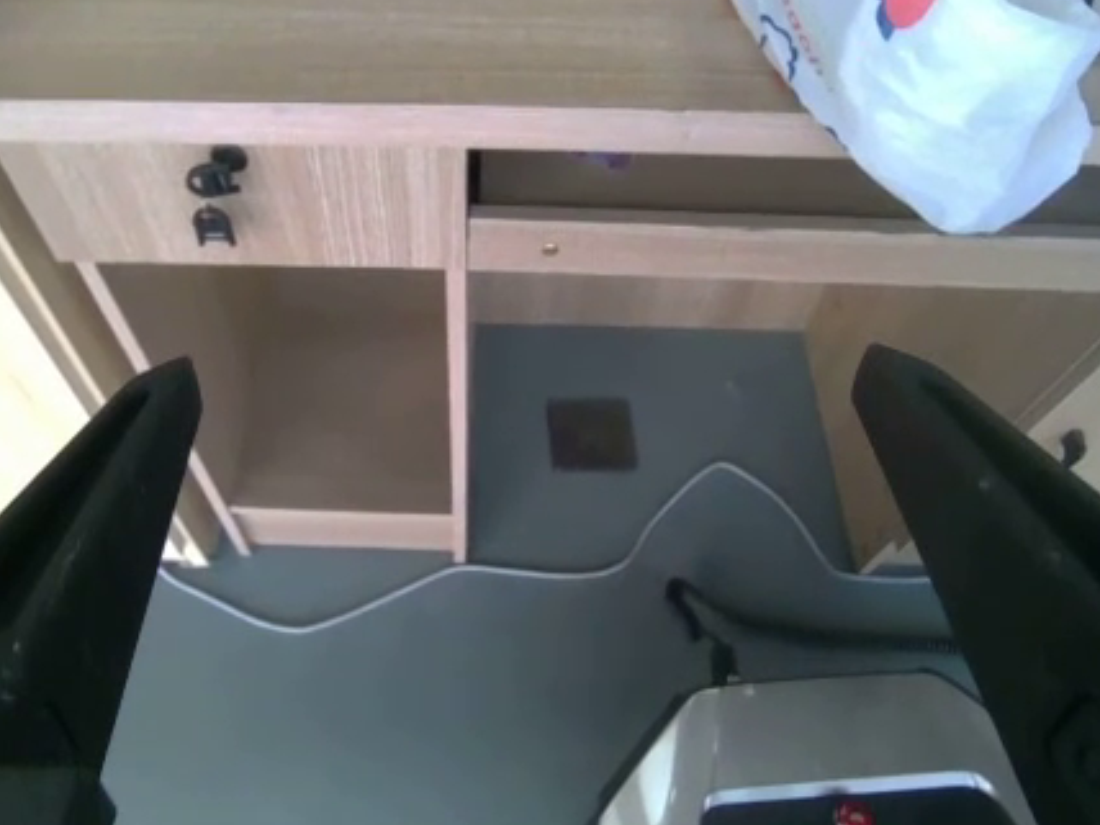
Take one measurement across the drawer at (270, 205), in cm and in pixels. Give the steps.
Real size ~ 29.0 cm
Opposite edges: (23, 202), (462, 209)
Apparent size = sqrt((462 - 23)**2 + (209 - 202)**2) = 439 px
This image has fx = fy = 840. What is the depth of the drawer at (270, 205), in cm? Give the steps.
Depth = focal length * real size / apparent size = 840 * 29.0 / 439 = 55.5 cm
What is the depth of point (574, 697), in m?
0.998
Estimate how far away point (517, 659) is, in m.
1.022
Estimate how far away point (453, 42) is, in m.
0.499
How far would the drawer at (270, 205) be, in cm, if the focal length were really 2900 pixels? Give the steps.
Depth = focal length * real size / apparent size = 2900 * 29.0 / 439 = 191.6 cm
